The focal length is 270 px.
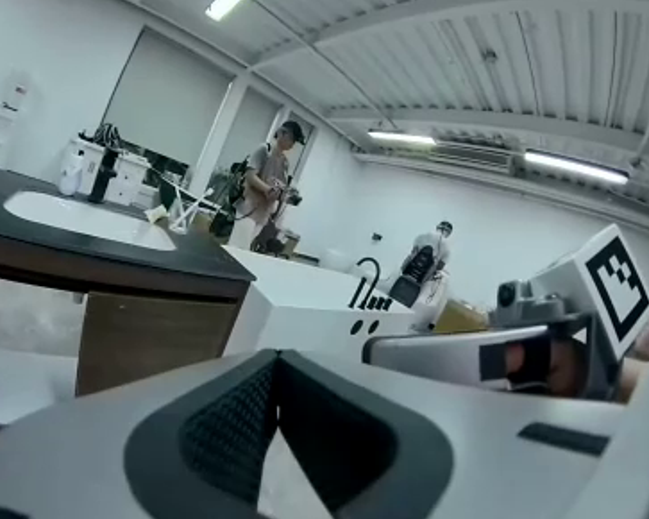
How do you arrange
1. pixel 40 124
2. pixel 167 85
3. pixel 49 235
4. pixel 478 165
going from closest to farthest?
pixel 49 235, pixel 40 124, pixel 167 85, pixel 478 165

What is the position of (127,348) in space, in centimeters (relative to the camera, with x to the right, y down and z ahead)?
(-44.0, 22.2, 51.5)

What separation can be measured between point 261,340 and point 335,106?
4.346 metres

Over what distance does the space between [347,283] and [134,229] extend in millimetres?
1628

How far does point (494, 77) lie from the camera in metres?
2.167

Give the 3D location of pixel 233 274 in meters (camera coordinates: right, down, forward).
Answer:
(-0.225, 0.042, 0.650)

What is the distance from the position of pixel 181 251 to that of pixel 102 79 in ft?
11.979

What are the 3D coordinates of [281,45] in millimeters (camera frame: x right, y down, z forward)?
(-448, -2746, 2809)

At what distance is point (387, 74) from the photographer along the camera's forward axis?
284.3 centimetres

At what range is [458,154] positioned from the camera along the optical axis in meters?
3.890

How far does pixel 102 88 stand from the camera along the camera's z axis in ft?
7.478

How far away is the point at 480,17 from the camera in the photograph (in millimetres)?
1526

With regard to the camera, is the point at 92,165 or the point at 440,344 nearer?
the point at 440,344

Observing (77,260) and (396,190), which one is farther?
(396,190)

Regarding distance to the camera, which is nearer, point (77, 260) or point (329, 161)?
point (77, 260)

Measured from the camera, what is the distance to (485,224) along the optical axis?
3979mm

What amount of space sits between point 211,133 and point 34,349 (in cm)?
371.9

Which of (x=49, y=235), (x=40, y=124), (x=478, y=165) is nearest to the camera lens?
(x=49, y=235)

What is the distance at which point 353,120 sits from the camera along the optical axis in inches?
162.37

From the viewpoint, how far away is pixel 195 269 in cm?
56.5

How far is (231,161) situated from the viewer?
4.008 m

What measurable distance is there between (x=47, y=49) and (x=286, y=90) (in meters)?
3.523

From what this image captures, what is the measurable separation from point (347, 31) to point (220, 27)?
1920 millimetres
